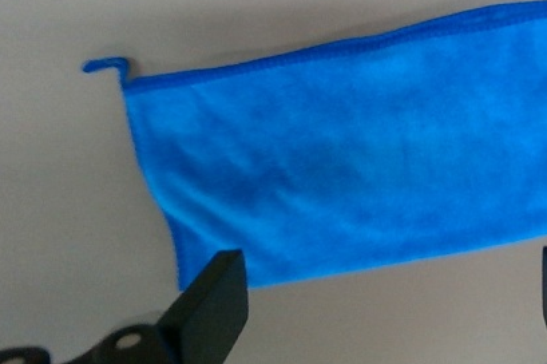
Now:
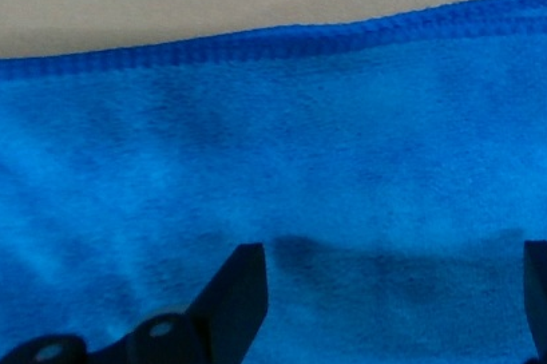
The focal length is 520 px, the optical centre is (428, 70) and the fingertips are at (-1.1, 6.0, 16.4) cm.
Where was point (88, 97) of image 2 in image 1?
[255, 83]
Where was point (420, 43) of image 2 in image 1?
[413, 42]
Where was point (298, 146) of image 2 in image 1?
[359, 96]
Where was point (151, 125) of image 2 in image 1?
[287, 93]
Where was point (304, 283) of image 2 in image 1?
[367, 162]
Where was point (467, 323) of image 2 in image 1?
[449, 174]
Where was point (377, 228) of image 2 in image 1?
[401, 132]
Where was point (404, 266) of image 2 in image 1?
[416, 149]
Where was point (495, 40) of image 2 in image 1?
[449, 37]
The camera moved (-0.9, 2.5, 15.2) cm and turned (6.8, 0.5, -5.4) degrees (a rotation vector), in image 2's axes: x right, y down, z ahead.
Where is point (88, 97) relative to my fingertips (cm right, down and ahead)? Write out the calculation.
In image 1: (255, 83)
Lens distortion: small
With the camera's turn undone = (255, 83) rotated by (-6.8, -0.5, 5.4) degrees = (245, 128)
Disparity in x = 245 - 88 = 157 px
Pixels from centre = 245 - 428 = -183 px
Depth = (focal length · move right - pixels from centre · move ahead) / disparity = (520 · (-0.9) - (-183) · 15.2) / 157 = (-468 - (-2781.6)) / 157 = 2313.6 / 157 = 14.7 cm
Right of the camera = (x - centre x) · depth / focal length = (88 - 428) · 14.7 / 520 = -9.6 cm
Down from the camera = (y - centre y) · depth / focal length = (97 - 70) · 14.7 / 520 = 0.8 cm
Offset = (right, down, depth) - fingertips = (-9.6, 0.8, 14.7) - (-1.1, 6.0, 16.4) = (-8.5, -5.2, -1.7) cm
If I closed now, would that point be between the fingertips? no
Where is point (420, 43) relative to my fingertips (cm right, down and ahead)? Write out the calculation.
In image 1: (413, 42)
Lens distortion: small
With the camera's turn undone = (413, 42) rotated by (-6.8, -0.5, 5.4) degrees = (408, 102)
Disparity in y = 102 - 43 = 59 px
Pixels from centre = 102 - 70 = 32 px
Depth = (focal length · move down - pixels from centre · move ahead) / disparity = (520 · 2.5 - 32 · 15.2) / 59 = (1300 - 486.4) / 59 = 813.6 / 59 = 13.8 cm
Right of the camera = (x - centre x) · depth / focal length = (420 - 428) · 13.8 / 520 = -0.2 cm
Down from the camera = (y - centre y) · depth / focal length = (43 - 70) · 13.8 / 520 = -0.7 cm
Offset = (right, down, depth) - fingertips = (-0.2, -0.7, 13.8) - (-1.1, 6.0, 16.4) = (0.9, -6.7, -2.6) cm
If I closed now, would that point be between the fingertips? no
